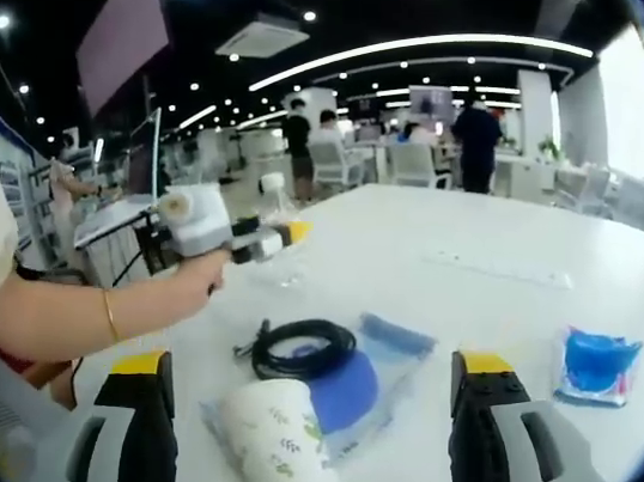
What distance separates the spot at pixel (516, 337) from the camera? (in centimetres) Answer in a sentence.
Answer: The distance from the camera to the spot at pixel (516, 337) comes out to 22.2 cm.
Where along the depth axis is the spot at pixel (346, 366), counting from the camera? (in centimetres) Answer in a sentence.
Answer: The depth of the spot at pixel (346, 366) is 22.6 cm.
What's the distance from my viewpoint to the spot at pixel (326, 443)? (in centimetres) Answer in a sentence.
Answer: From where the picture was taken, the spot at pixel (326, 443) is about 15.5 cm away.
Check which of the spot at pixel (333, 154) and the spot at pixel (291, 243) is farther from the camera. Answer in a sentence.
Answer: Given the spot at pixel (333, 154) and the spot at pixel (291, 243), the farther one from the lens is the spot at pixel (333, 154).
How far from the camera would you say the spot at pixel (274, 115) is? (in centimetres) Answer in a sentence.
Answer: The camera depth at the spot at pixel (274, 115) is 511.3 cm.
